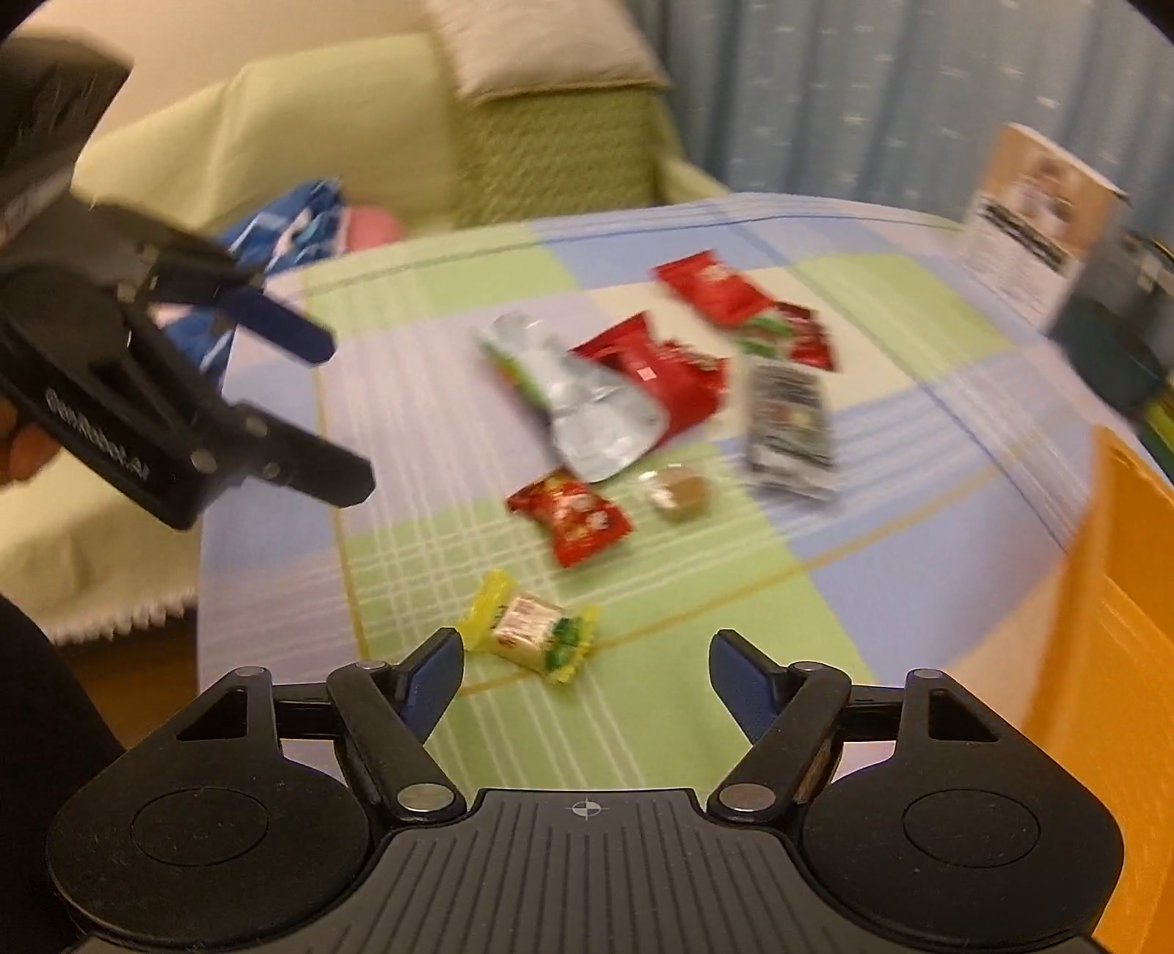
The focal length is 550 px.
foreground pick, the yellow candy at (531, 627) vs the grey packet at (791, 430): yellow candy
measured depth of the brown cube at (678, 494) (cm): 22.3
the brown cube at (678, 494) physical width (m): 0.025
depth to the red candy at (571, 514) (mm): 203
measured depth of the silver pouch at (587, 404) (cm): 23.8
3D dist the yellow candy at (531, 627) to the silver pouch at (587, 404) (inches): 4.1
